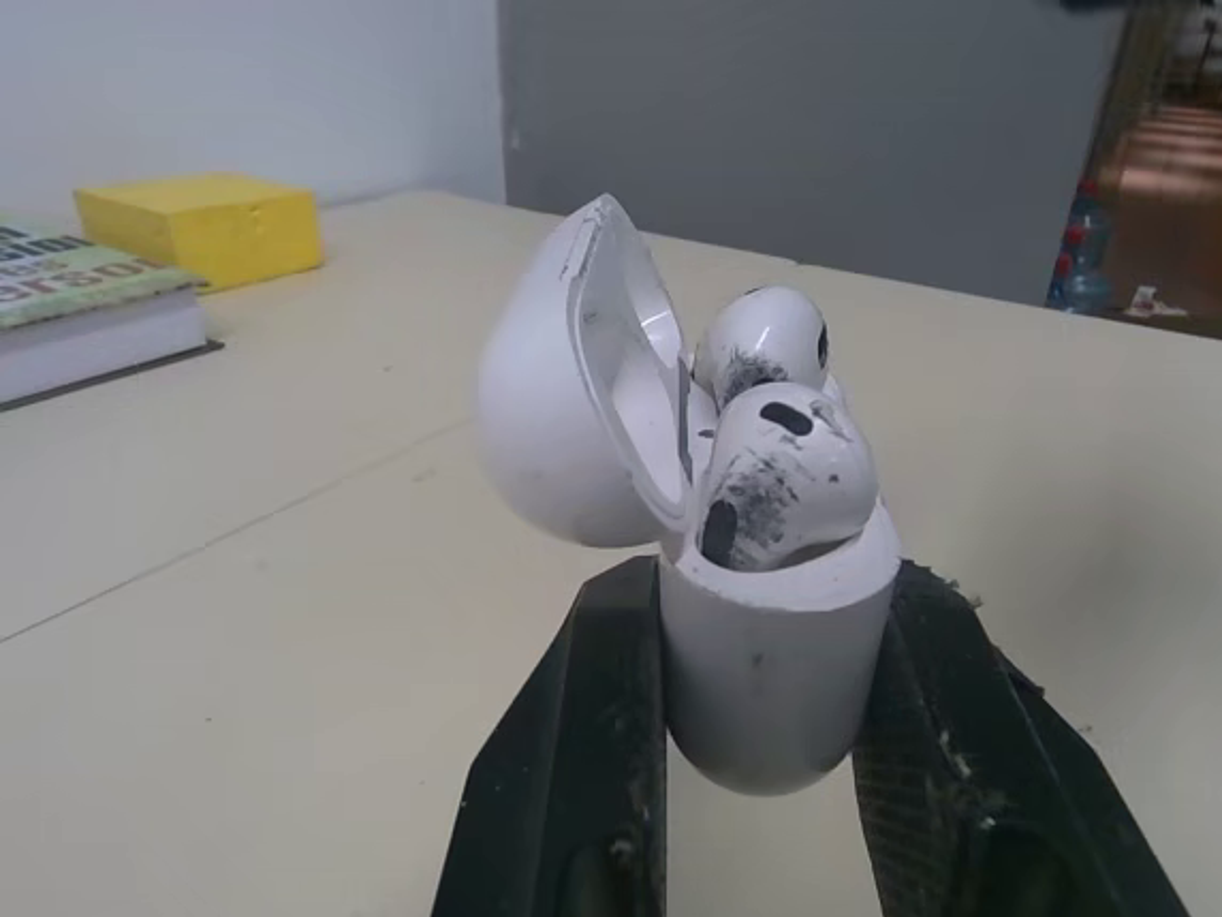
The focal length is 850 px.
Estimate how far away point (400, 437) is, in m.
0.354
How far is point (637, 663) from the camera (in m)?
0.067
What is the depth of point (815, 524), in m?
0.066
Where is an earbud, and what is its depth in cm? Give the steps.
Location: (791, 471)
Opposite edges: (788, 383), (788, 563)
Span in pixels = 563 - 383 = 180 px
Actual span: about 1.5 cm
Depth = focal length * actual span / span in pixels = 850 * 1.5 / 180 = 7.1 cm
